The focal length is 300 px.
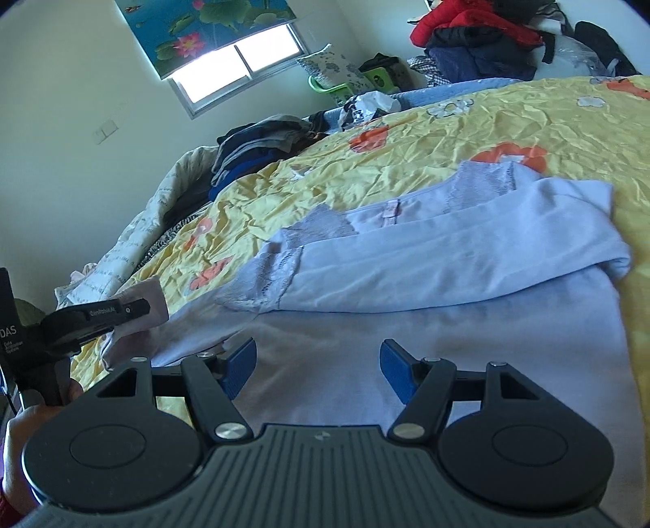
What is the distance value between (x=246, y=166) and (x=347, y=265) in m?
0.568

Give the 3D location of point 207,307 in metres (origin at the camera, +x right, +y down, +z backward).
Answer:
(-0.130, 0.042, -0.335)

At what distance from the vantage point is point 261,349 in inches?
9.50

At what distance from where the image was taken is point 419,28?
121.8cm

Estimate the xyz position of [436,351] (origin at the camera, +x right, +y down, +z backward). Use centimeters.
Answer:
(7.0, 4.8, -16.7)

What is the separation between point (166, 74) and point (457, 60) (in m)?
1.823

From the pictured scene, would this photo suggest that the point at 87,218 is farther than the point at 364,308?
Yes

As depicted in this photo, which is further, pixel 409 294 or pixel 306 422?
pixel 409 294

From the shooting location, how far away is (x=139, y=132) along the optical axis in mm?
1636

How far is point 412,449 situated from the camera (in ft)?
0.164

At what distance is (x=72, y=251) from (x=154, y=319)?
6.641ft

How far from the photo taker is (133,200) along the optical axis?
5.713 feet

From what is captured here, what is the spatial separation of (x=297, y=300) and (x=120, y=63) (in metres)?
2.304

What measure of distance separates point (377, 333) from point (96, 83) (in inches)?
92.99

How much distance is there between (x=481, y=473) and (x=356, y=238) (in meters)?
0.265

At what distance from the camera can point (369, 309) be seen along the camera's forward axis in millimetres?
219

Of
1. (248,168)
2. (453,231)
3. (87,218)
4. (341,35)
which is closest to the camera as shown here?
(453,231)

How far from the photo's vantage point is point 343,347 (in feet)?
0.677

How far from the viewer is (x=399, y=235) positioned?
0.269 m

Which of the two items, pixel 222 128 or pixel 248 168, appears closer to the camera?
pixel 248 168

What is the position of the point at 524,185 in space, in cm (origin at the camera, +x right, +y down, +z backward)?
(19.0, -8.0, -22.5)

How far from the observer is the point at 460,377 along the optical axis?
0.270 feet

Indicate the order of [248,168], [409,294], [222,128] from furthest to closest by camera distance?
[222,128] → [248,168] → [409,294]
